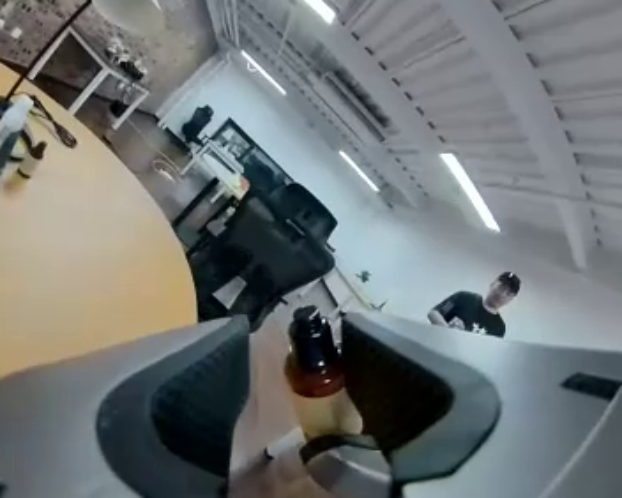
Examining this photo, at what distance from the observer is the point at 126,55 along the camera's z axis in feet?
6.119

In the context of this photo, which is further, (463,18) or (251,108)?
(251,108)

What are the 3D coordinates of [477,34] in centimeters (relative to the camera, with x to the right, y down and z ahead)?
(117.9, -134.9, 126.1)

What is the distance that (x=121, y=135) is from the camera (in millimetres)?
2851

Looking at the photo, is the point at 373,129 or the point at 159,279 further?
the point at 373,129

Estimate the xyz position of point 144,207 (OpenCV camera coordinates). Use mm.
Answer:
(-498, -104, 705)

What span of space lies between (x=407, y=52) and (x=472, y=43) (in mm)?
1186

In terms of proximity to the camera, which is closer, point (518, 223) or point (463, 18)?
point (463, 18)

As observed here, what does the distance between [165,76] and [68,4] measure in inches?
112.71

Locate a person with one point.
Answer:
(486, 304)

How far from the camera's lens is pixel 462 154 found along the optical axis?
10.418 feet

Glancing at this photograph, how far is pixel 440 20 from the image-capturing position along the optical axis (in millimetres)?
1627

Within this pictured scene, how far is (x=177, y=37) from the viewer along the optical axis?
126.04 inches

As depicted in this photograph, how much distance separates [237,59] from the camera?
392.0 cm

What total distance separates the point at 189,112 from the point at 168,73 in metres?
0.915

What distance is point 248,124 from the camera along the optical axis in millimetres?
4388

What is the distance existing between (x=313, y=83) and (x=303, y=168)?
1.558 m

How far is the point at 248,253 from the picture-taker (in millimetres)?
1277
